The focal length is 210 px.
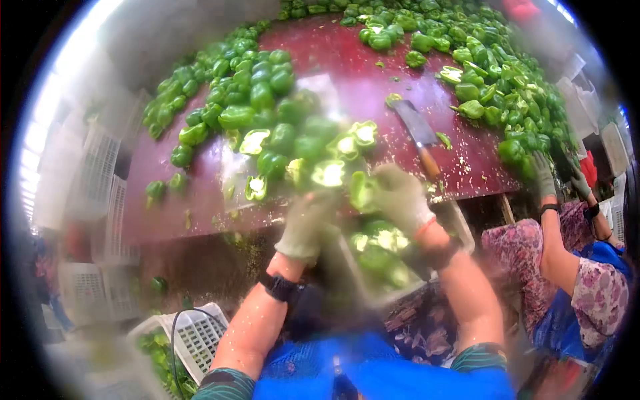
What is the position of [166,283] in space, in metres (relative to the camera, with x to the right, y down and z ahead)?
(-0.813, 0.357, 0.765)

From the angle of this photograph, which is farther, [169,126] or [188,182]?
[169,126]

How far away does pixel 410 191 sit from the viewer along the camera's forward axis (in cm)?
28.3

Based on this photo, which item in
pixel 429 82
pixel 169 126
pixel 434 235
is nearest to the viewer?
pixel 434 235

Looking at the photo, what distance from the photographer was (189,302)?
2.523 ft

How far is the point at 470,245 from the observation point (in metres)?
0.468

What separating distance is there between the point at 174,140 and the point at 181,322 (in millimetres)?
690

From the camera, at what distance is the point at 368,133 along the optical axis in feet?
1.623

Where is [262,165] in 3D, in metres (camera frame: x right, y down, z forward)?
(-0.155, -0.116, 0.473)

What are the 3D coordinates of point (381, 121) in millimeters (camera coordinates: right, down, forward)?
(158, -268, 538)

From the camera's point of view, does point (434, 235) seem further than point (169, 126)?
No

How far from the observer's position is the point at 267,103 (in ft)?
1.748

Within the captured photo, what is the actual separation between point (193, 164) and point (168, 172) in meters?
0.131

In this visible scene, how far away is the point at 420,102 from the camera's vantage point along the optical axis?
53.6 cm

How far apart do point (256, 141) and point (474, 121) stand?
686mm

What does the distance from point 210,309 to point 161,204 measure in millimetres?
405

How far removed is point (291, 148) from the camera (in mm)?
503

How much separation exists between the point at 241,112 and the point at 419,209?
1.844ft

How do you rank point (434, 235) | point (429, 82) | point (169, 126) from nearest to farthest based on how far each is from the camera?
point (434, 235) → point (429, 82) → point (169, 126)

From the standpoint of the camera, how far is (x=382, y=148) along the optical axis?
1.645 feet

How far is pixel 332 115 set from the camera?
53.7 cm

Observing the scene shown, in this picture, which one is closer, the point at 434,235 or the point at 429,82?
the point at 434,235

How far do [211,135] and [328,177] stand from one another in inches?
17.49
